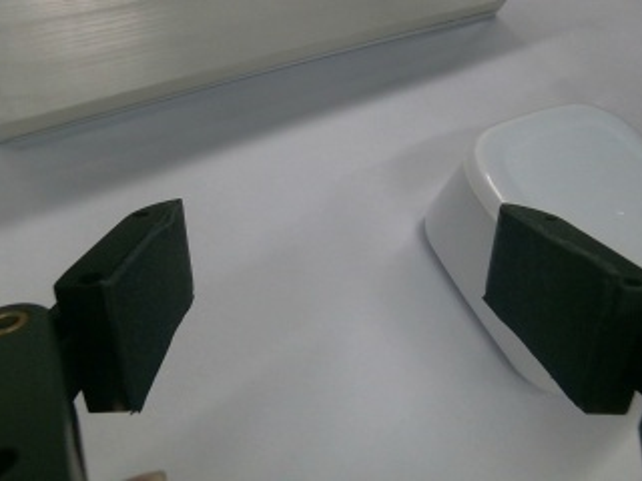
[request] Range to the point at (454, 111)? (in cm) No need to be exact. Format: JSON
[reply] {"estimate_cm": 31}
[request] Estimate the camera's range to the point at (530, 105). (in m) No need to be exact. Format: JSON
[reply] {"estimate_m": 0.33}
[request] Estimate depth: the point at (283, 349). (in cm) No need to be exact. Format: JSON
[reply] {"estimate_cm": 19}
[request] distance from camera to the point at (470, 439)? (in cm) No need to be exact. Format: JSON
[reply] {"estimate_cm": 19}
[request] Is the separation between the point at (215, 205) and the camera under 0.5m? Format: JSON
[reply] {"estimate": true}
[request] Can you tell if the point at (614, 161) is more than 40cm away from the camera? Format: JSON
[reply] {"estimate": false}
